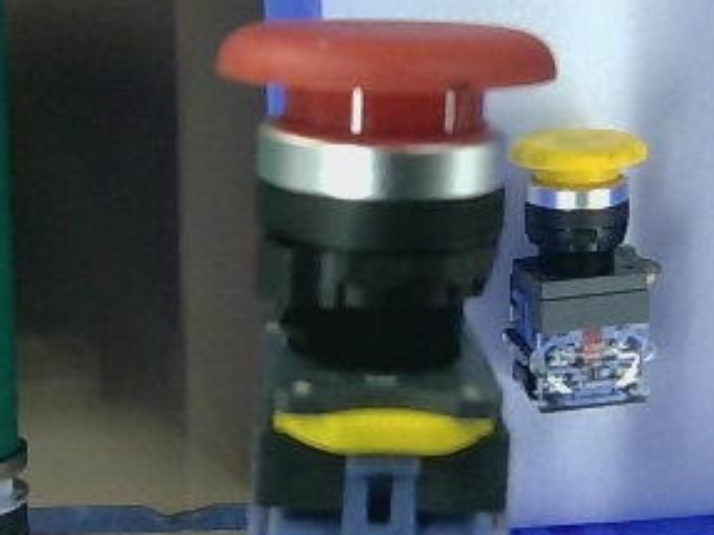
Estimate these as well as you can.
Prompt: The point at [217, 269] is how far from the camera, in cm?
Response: 37.3 centimetres.

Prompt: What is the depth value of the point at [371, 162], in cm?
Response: Close to 12.4 centimetres.

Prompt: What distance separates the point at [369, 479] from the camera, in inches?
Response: About 5.3 inches from the camera.

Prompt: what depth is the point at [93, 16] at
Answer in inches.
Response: The point at [93, 16] sits about 13.8 inches away.

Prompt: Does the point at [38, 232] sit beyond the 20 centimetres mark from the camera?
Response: yes

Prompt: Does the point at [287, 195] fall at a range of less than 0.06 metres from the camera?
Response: no

